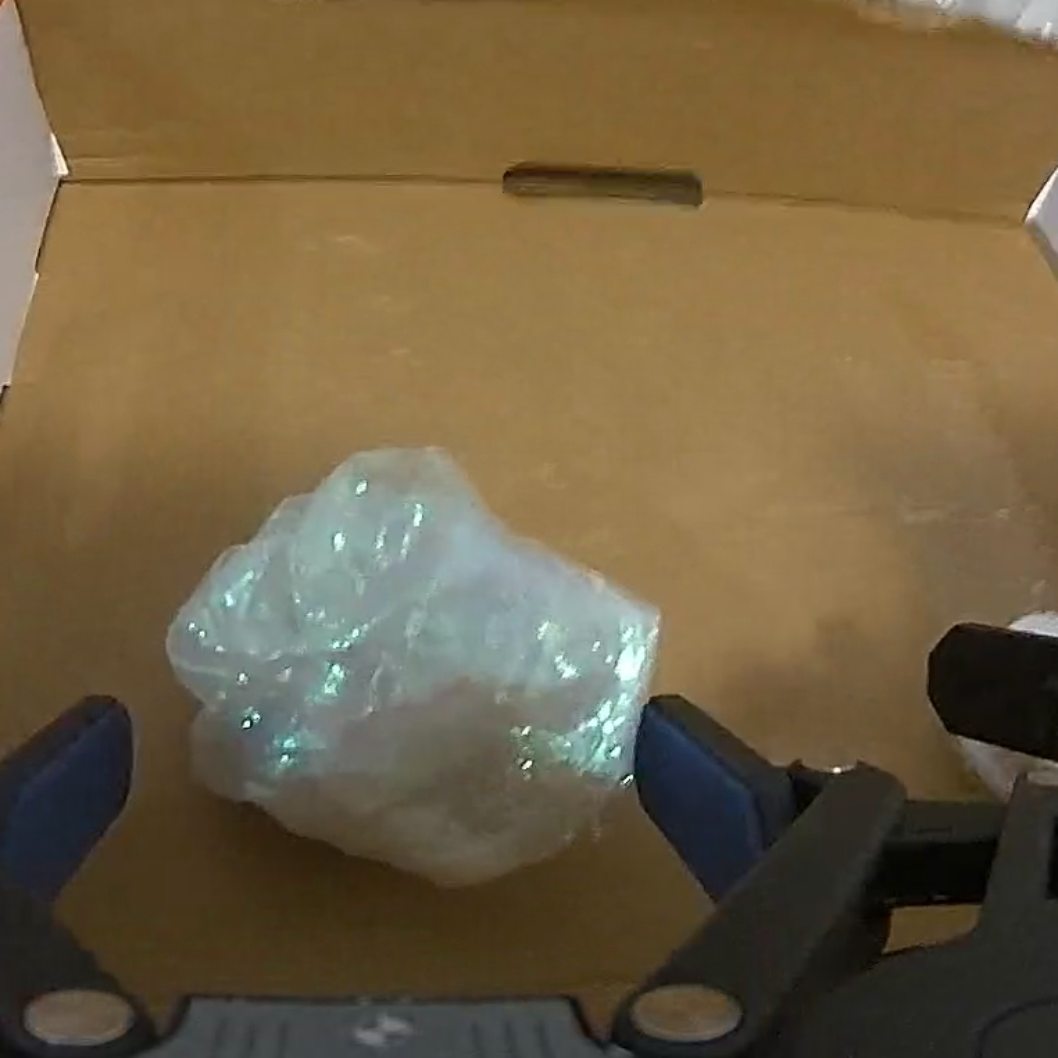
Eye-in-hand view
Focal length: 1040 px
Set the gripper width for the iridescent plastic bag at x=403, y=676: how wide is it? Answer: ~6.5cm
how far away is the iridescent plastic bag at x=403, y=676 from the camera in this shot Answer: ~13.5cm
